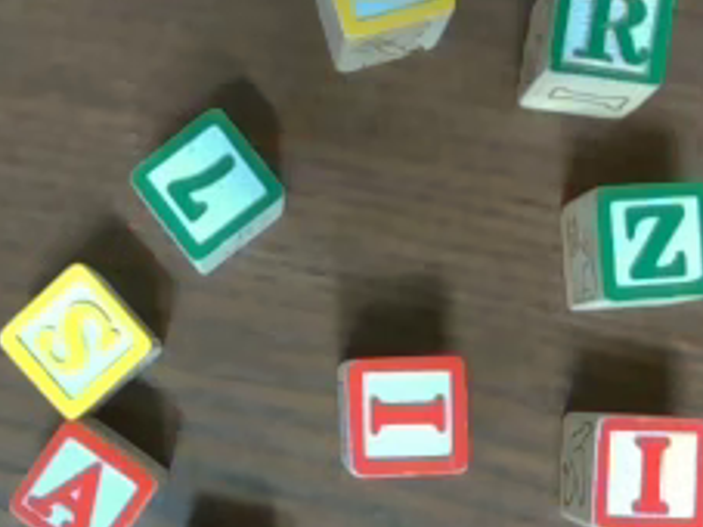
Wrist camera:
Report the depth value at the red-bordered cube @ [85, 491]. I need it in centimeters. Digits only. 26.1
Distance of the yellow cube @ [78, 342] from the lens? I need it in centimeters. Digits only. 26.1
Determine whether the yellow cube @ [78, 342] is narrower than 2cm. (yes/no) no
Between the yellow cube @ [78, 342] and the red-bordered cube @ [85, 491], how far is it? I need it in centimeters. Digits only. 3.9
